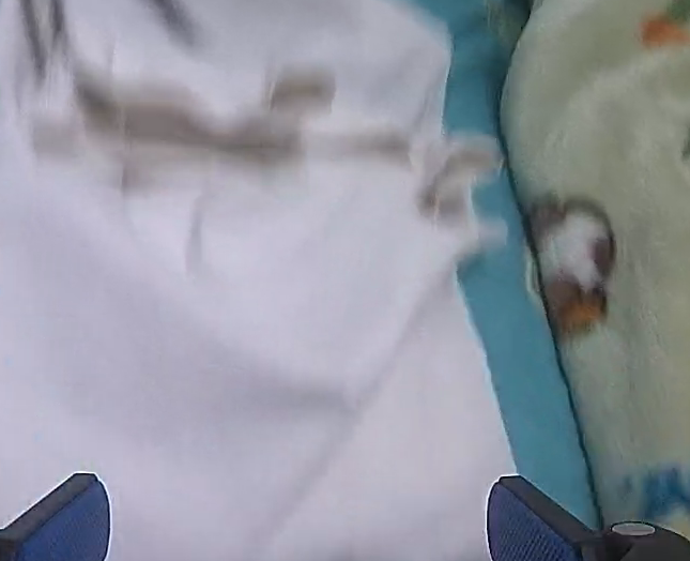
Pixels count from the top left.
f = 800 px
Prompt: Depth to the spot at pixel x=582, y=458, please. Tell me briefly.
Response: Roughly 41.4 cm from the viewpoint.

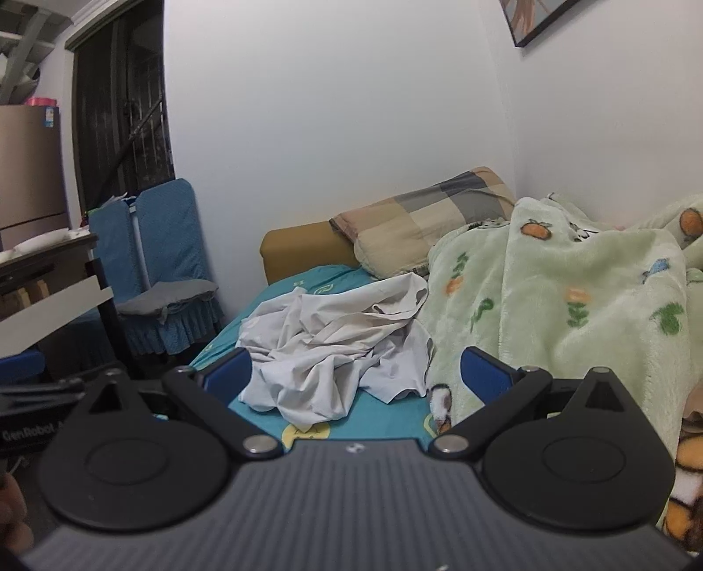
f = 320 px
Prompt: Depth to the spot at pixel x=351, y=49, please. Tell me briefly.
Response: Roughly 114.3 cm from the viewpoint.

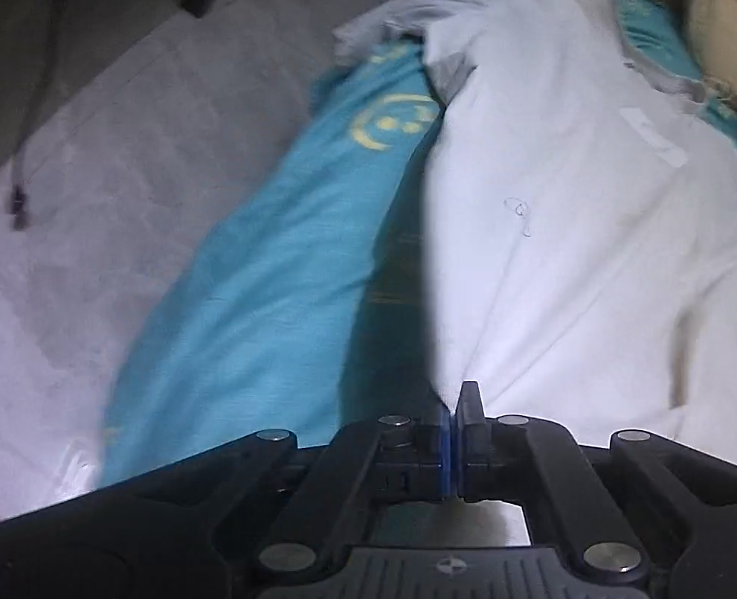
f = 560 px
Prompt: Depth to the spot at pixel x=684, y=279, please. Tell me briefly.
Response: Roughly 40.0 cm from the viewpoint.

